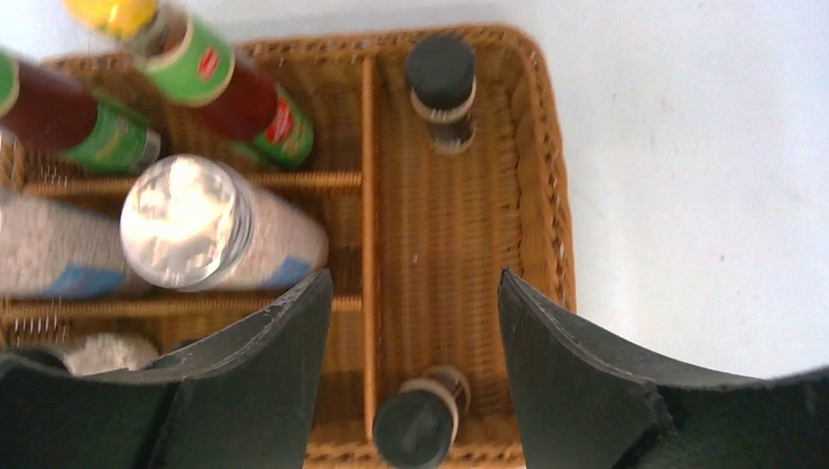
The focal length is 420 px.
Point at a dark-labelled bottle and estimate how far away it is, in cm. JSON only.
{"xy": [73, 124], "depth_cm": 26.1}
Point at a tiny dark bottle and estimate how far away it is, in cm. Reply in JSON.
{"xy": [441, 63], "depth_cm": 23.7}
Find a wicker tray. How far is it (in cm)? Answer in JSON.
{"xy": [433, 219], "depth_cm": 33.1}
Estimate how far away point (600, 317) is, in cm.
31.9
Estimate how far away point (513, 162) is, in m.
0.332
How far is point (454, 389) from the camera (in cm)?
29.1
